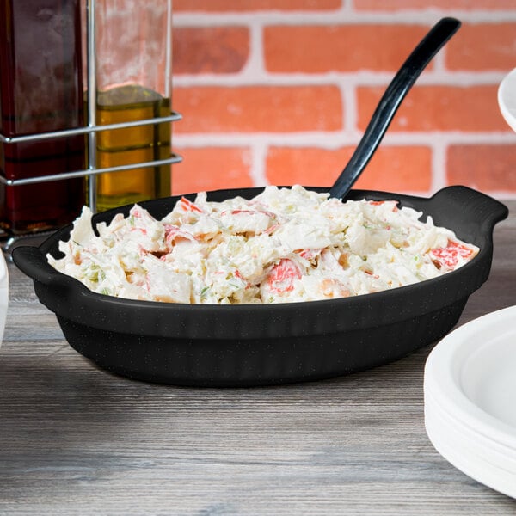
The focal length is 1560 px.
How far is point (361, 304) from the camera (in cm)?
95.0
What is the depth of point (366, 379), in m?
1.01
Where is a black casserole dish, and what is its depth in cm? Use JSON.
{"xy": [267, 328], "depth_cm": 94.3}
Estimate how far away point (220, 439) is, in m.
0.94
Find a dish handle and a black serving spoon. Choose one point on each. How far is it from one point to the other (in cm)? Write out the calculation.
Dish handle: pixel (470, 206), depth ~ 112.7 cm
Black serving spoon: pixel (393, 102), depth ~ 123.3 cm
Offset across the image ~ 9.7 cm
Depth offset = 123.3 - 112.7 = 10.6 cm
Straight-line distance = sqrt(offset across the image**2 + depth offset**2) = sqrt(9.7**2 + 10.6**2) = 14.4 cm
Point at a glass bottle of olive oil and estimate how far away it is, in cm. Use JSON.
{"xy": [132, 146], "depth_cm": 130.0}
